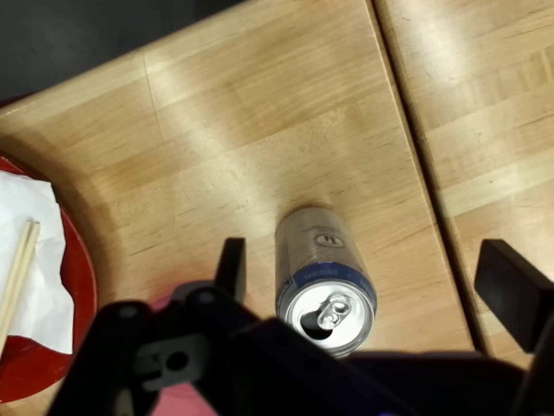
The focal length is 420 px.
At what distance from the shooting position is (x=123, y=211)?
1.181ft

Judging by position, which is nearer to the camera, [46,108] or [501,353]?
[46,108]

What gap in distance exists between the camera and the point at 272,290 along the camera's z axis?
15.01 inches

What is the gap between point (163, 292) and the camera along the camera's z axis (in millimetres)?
384

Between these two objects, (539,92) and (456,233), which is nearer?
(539,92)

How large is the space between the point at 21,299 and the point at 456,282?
0.39 metres

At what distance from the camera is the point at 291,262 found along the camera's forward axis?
281mm

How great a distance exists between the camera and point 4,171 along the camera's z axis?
1.078 feet

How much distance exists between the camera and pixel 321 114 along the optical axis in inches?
13.30

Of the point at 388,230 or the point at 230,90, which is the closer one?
the point at 230,90

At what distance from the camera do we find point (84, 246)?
0.34m

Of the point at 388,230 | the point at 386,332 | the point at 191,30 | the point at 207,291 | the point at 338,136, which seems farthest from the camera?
the point at 386,332

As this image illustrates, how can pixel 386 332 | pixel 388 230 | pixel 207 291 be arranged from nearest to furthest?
1. pixel 207 291
2. pixel 388 230
3. pixel 386 332

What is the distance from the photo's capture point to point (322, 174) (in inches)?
13.87

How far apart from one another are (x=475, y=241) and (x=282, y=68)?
0.22 m

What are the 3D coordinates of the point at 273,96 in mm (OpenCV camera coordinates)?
(-2, -88, 333)

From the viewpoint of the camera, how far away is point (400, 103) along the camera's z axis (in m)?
0.34

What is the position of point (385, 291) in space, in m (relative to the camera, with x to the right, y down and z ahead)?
(0.099, 0.076, 0.383)

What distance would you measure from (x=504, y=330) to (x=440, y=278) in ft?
0.28

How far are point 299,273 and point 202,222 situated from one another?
0.13 meters

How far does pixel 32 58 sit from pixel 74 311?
42.57 inches

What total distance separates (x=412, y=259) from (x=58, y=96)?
0.32 m

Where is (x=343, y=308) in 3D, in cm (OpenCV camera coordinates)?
(4.1, 6.2, 26.0)
